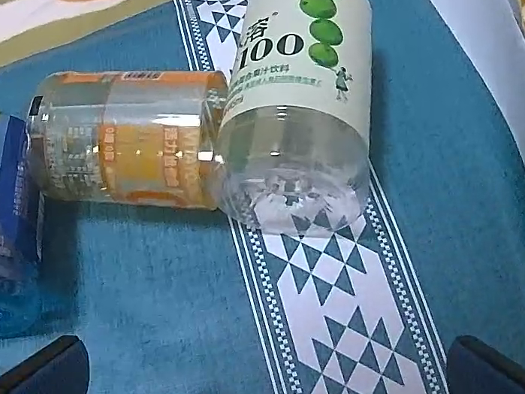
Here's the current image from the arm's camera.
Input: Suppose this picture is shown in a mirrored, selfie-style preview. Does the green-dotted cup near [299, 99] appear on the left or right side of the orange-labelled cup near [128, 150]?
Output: Left
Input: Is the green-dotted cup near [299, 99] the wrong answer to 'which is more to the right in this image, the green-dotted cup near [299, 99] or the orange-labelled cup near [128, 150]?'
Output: No
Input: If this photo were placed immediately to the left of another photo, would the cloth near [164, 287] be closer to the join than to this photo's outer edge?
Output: No
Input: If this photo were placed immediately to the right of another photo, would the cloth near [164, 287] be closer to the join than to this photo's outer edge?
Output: Yes
